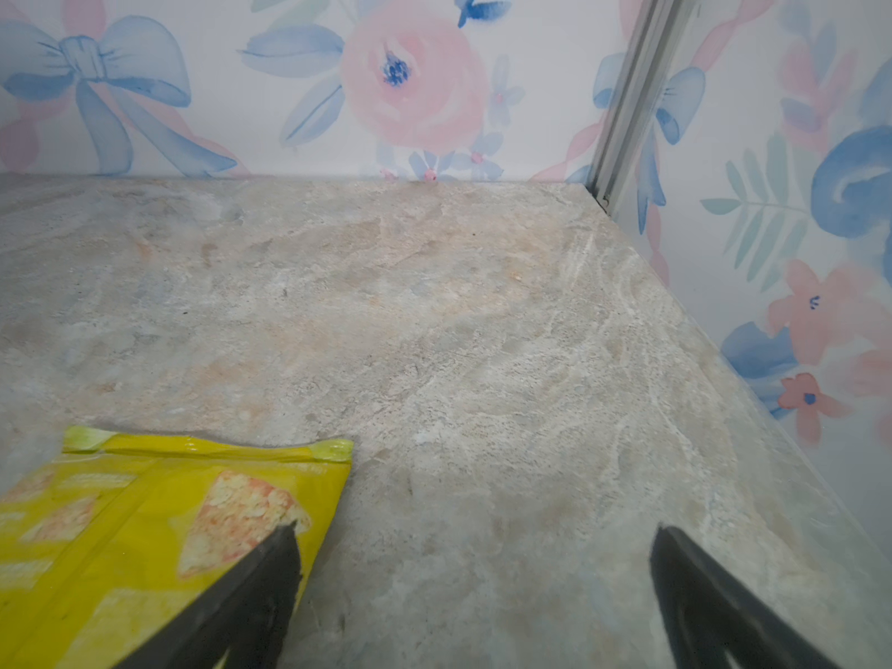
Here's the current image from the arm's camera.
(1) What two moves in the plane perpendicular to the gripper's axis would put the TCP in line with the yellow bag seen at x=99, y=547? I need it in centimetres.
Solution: Shift 13 centimetres to the left and 3 centimetres down.
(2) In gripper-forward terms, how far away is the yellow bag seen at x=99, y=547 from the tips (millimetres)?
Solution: That'd be 22 millimetres.
